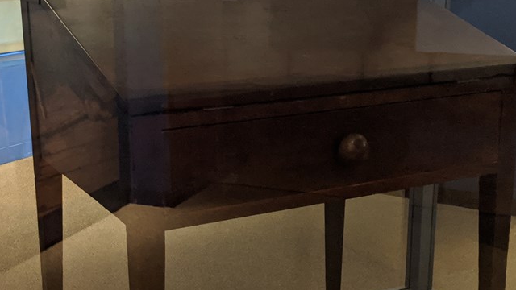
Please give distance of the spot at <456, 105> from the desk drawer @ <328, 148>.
Close to 0.29 m.

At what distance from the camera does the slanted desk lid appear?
2.05 m or so.

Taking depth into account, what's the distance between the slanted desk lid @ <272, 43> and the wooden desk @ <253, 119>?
Around 0.15 m, point to point.

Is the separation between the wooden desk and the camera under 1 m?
No.

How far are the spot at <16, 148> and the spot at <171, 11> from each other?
Just about 0.33 m.

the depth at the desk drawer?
About 2.09 m from the camera.

